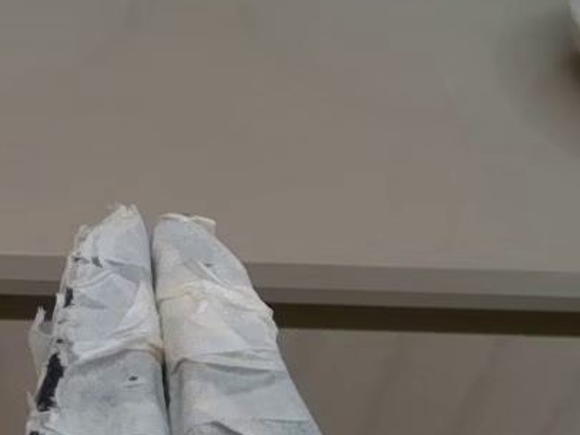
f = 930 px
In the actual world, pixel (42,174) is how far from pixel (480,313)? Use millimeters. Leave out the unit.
204
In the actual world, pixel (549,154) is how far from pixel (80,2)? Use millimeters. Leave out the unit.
265
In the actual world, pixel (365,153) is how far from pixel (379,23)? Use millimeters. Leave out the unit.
130
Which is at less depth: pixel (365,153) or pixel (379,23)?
pixel (365,153)
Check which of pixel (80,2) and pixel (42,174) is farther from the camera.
pixel (80,2)
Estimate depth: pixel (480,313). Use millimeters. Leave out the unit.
436
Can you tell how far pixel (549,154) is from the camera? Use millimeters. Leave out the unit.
491
